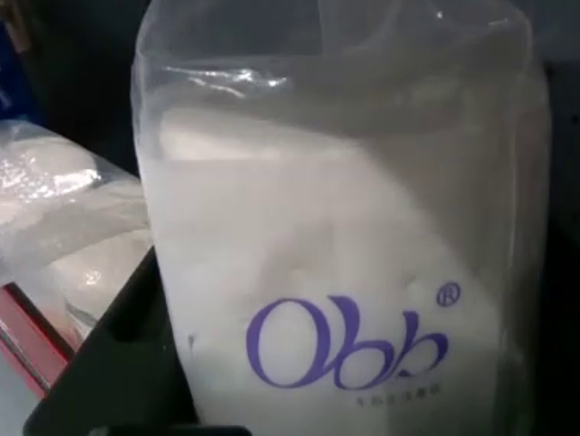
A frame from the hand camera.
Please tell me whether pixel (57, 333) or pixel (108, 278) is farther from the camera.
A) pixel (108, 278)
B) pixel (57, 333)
B
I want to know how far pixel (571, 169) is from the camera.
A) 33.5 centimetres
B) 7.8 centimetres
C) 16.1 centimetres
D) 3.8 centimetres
A
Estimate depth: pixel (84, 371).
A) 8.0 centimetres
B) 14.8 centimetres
A
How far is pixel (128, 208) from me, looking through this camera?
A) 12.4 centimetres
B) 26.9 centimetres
B
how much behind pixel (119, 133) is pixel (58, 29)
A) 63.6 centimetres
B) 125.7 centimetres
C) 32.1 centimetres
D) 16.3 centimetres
D
